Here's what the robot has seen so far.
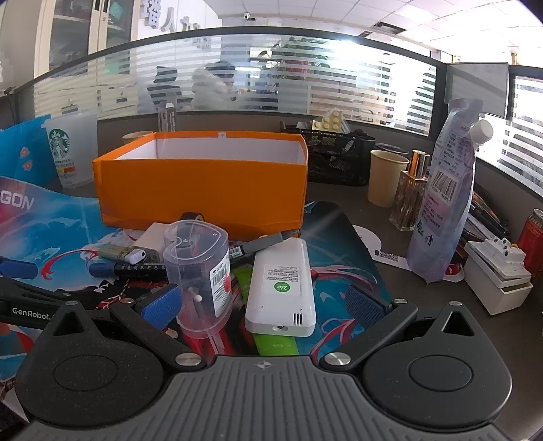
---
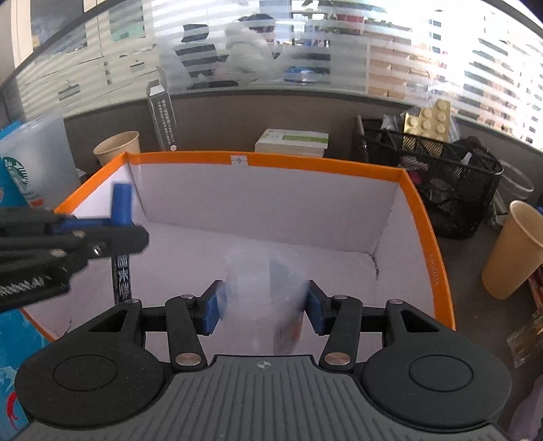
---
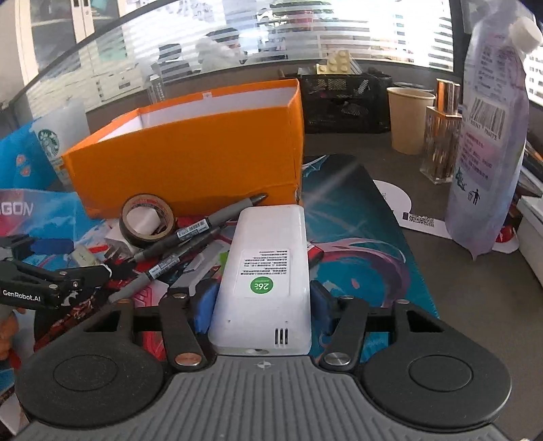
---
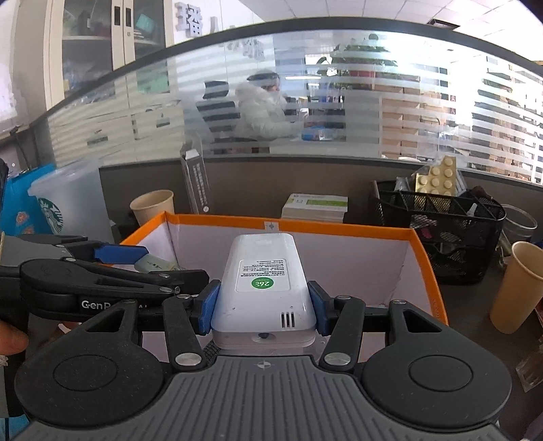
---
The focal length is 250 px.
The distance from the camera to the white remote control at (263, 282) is 124 mm.
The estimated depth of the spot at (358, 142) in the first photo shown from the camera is 477 mm.
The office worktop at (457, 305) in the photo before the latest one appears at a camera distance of 134 mm.
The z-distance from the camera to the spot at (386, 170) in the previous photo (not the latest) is 292 mm.
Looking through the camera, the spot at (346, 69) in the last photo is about 298 mm away.
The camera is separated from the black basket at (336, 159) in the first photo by 510 mm.
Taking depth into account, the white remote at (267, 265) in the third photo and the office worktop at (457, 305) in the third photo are 141 mm apart.
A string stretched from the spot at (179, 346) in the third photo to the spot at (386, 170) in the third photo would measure 310 mm.
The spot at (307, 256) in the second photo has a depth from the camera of 256 mm.
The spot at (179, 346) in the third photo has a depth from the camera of 62 mm.
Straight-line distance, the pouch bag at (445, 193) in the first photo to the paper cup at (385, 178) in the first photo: 201 mm.
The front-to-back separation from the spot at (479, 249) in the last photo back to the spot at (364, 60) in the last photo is 40 mm.
